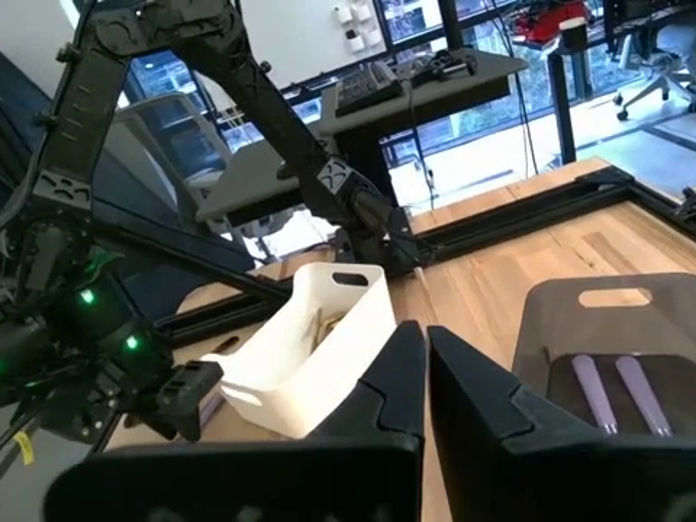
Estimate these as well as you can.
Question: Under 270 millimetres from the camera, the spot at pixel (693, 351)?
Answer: no

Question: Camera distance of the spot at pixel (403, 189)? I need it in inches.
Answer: 123.9 inches

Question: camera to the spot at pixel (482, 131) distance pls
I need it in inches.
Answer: 135.5 inches

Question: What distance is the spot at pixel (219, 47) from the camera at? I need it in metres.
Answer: 0.475 metres

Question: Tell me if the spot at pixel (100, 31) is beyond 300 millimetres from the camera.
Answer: yes

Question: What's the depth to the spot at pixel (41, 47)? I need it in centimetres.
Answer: 299.4 centimetres

